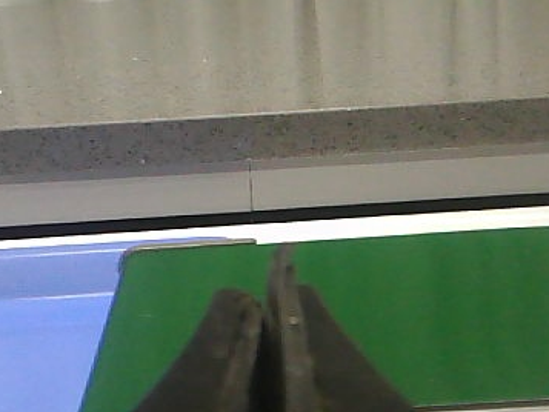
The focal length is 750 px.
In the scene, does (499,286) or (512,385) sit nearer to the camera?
(512,385)

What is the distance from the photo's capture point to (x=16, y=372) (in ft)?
1.49

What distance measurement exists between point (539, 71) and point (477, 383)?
1.353 feet

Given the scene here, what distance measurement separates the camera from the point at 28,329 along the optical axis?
49.4 cm

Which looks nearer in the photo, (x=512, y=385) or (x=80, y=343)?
(x=512, y=385)

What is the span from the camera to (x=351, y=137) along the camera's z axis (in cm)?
60.2

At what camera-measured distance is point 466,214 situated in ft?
2.06

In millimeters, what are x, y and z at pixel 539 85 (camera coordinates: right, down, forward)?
(217, -100, 621)

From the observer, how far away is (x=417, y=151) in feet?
2.00

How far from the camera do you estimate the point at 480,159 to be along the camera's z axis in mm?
620

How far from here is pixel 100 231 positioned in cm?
63.5

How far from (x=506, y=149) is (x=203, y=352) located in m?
0.56

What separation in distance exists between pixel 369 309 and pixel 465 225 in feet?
0.85

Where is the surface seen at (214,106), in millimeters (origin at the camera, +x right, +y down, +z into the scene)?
(-50, -82, 618)

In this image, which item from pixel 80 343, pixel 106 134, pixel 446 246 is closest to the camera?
pixel 446 246

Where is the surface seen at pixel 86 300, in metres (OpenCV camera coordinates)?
(-0.129, 0.065, 0.522)

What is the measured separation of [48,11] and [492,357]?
0.96 m

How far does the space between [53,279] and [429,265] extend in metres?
0.26

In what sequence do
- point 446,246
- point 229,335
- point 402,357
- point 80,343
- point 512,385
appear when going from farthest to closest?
point 80,343 → point 446,246 → point 402,357 → point 512,385 → point 229,335

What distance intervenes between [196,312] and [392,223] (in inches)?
10.84

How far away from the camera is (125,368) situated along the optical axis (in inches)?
13.51

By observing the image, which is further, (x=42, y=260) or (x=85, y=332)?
(x=42, y=260)

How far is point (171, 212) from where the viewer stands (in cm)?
63.3
